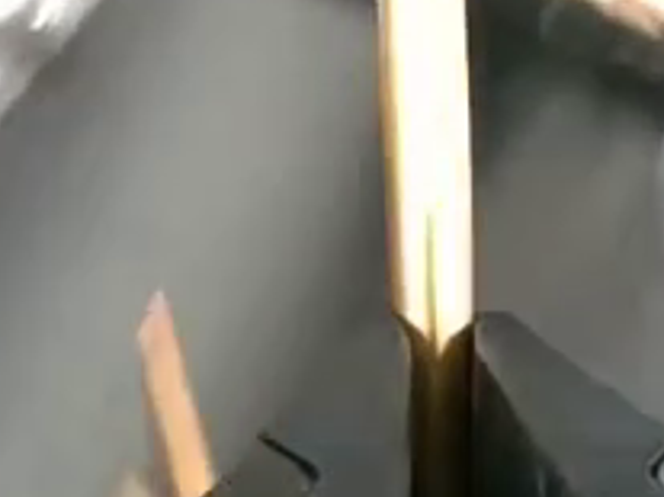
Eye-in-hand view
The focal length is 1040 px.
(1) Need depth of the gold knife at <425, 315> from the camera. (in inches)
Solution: about 3.7in
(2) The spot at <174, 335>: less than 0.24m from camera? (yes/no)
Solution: no
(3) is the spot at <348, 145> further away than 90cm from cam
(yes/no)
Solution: no
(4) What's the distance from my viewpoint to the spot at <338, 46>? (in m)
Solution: about 0.550m
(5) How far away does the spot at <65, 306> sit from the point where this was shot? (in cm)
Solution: about 38.3cm
